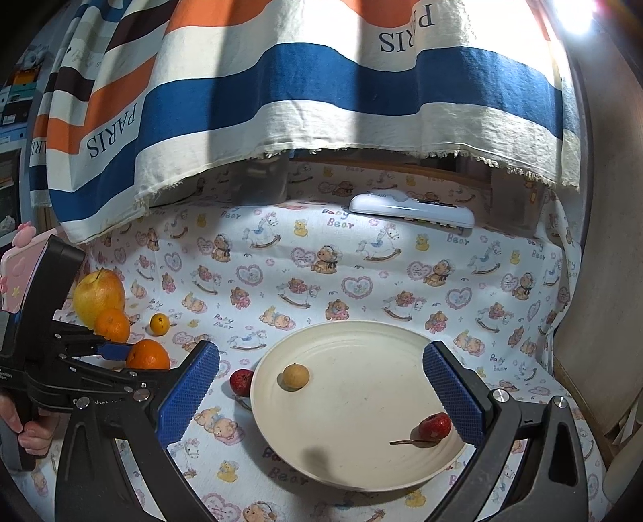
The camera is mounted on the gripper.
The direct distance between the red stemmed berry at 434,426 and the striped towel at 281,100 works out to 28.6 centimetres.
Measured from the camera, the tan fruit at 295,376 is 19.9 centimetres away.
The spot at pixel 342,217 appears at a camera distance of 26.1 centimetres.
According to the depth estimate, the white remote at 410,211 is 24.0 centimetres from the camera.
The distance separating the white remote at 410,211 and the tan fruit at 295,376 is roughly 19.6 centimetres.
